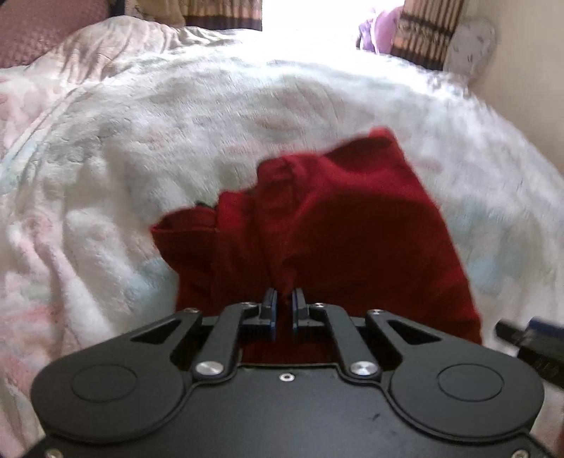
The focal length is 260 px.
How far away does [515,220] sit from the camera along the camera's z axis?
30.5cm

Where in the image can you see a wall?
(529,88)

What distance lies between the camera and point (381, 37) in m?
1.555

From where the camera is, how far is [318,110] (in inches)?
18.02

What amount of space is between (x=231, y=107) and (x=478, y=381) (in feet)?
1.588

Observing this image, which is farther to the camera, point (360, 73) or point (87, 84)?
point (360, 73)

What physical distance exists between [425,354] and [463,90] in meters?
1.476

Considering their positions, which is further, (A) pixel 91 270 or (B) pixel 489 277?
(B) pixel 489 277

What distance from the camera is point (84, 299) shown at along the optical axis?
171 mm

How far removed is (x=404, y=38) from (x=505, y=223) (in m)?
1.849

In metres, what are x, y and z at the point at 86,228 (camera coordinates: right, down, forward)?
(-0.223, 0.001, 0.229)

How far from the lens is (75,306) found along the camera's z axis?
6.44 inches

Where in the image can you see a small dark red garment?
[338, 225]

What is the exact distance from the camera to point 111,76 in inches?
22.22

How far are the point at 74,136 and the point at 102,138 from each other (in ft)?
0.281

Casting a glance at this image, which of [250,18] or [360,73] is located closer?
[360,73]

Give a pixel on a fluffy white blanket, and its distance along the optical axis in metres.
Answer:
(176, 140), 0.344 metres

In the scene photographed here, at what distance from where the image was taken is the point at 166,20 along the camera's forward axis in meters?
1.046

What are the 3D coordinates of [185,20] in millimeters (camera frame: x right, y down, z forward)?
(-641, -1277, 1157)

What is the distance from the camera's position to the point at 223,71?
55.9cm
